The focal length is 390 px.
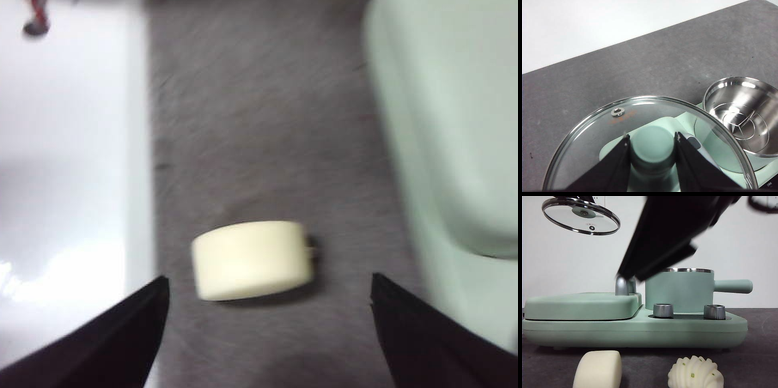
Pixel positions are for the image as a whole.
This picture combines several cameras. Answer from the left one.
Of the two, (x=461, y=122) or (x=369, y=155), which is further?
(x=369, y=155)

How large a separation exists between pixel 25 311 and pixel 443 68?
256 mm

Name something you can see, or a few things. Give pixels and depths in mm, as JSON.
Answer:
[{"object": "smooth bun", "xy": [252, 259], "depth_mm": 191}]

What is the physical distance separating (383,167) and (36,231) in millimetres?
220

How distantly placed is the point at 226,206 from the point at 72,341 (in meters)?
0.162

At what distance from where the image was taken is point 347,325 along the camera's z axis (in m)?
0.218

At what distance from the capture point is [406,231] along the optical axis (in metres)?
0.234

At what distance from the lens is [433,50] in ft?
0.581

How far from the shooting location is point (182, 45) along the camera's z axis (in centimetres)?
28.6

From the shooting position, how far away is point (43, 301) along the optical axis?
0.228 meters

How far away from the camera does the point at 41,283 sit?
231mm

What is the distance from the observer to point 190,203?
0.804 feet

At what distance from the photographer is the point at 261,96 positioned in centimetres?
26.9

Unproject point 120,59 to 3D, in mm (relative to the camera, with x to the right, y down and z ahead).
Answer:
(-99, -97, 283)

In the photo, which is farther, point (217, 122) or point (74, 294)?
point (217, 122)

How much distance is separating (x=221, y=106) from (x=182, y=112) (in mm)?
27

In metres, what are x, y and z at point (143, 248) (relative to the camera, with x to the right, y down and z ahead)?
(-0.070, 0.033, 0.236)
